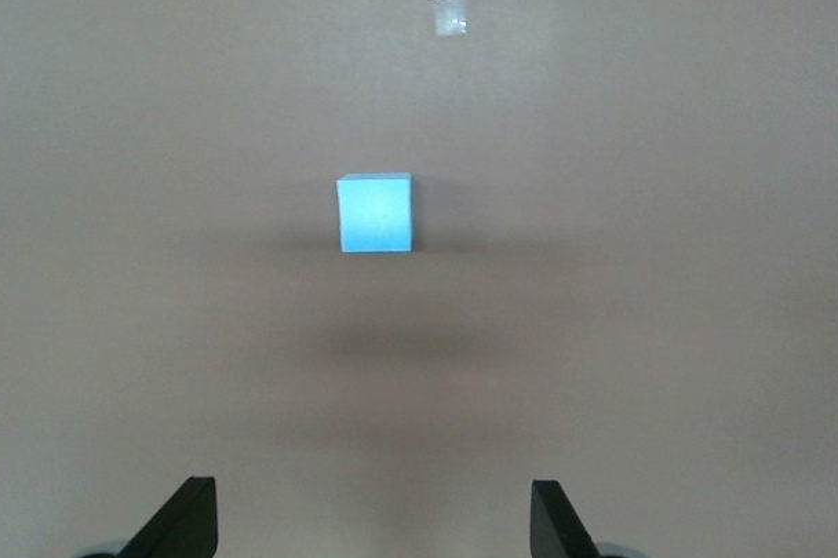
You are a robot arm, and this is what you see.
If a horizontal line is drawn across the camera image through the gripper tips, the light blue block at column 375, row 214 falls above it.
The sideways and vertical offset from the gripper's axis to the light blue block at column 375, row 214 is 1.9 centimeters left and 9.9 centimeters up.
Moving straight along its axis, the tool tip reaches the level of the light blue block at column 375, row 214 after 29.2 centimeters.
